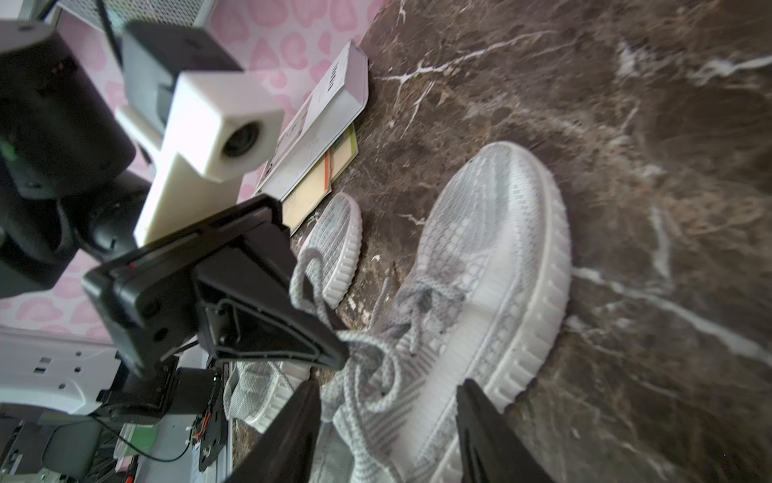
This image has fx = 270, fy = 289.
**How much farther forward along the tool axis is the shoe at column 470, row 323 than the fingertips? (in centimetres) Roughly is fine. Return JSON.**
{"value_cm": 5}

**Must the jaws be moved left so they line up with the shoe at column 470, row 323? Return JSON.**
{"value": false}

